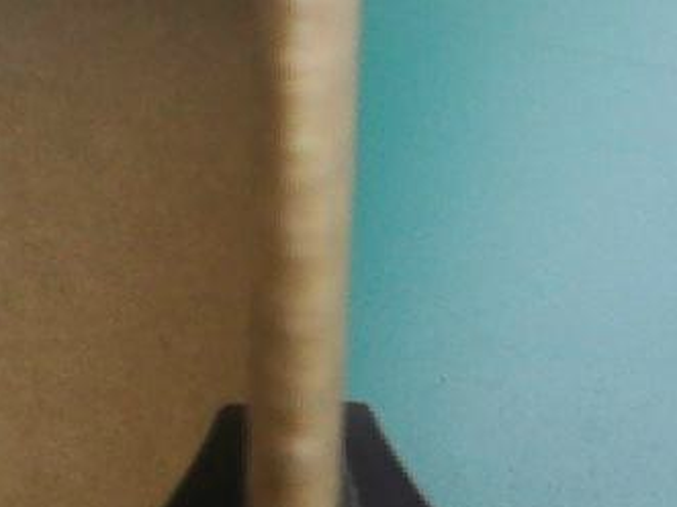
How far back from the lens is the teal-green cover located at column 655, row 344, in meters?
Somewhere near 0.450 m.
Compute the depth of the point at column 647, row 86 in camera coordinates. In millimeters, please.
Approximately 510 mm.
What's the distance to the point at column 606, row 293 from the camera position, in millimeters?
Depth: 464 mm.
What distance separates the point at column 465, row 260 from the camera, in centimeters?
Roughly 48.1 cm.
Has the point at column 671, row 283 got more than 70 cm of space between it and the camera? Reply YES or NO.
NO
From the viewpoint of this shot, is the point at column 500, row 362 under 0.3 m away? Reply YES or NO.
NO
